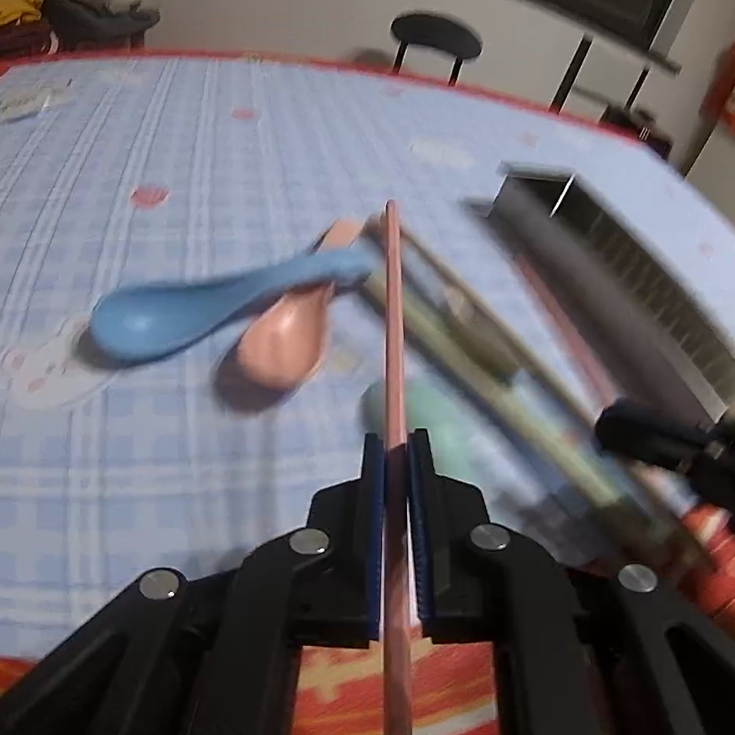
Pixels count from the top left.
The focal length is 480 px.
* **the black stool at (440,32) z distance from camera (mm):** 1061
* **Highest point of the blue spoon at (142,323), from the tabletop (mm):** 24
